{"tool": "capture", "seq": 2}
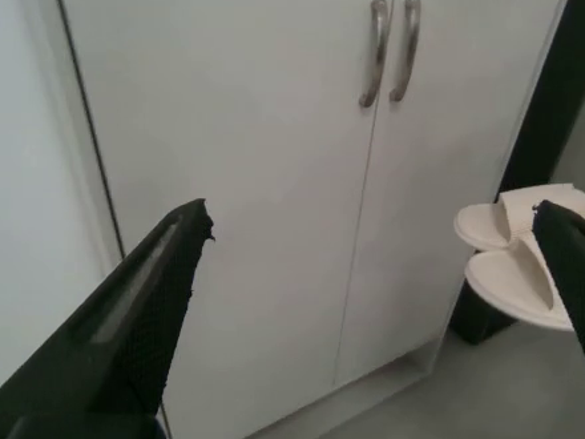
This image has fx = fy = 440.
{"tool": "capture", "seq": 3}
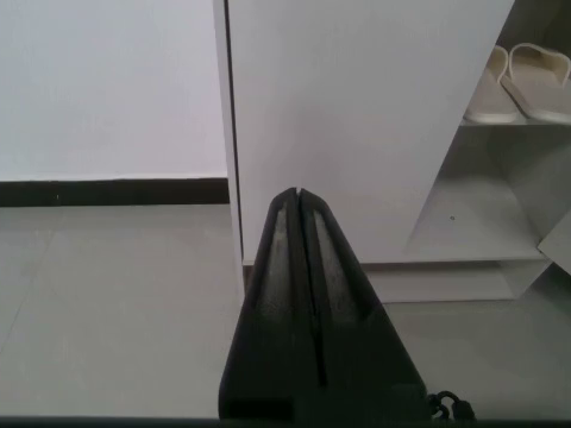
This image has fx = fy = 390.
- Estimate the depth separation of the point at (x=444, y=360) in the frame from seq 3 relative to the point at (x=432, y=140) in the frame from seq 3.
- about 183 mm
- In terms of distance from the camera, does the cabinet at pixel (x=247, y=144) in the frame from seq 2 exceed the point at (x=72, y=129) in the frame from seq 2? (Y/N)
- Y
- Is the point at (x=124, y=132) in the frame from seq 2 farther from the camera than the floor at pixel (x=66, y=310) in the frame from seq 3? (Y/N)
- N
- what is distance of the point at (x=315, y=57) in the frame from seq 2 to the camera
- about 263 mm
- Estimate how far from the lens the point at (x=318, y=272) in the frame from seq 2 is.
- about 369 mm
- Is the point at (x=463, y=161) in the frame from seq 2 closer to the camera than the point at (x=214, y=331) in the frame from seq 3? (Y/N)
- Y
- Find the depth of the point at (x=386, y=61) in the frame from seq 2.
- about 295 mm
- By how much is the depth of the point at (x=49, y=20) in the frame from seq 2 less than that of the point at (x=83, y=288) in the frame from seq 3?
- 369 mm
